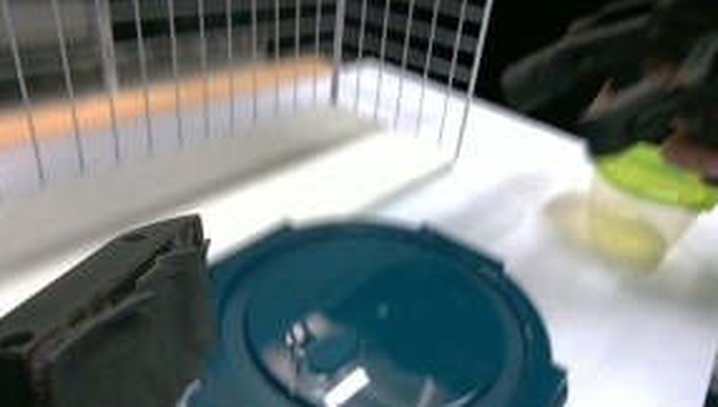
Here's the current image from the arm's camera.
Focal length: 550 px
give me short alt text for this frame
Wrist-camera view of lidded containers on a white surface beside a wire rack, with a dark gripper jaw at lower left.

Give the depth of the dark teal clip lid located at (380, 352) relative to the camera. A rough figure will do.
208 millimetres

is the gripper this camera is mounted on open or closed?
Can't say for sure, since only one of its jaws is clearly in view, at the lower left.

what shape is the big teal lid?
It's round, with clip tabs sticking out around the rim.

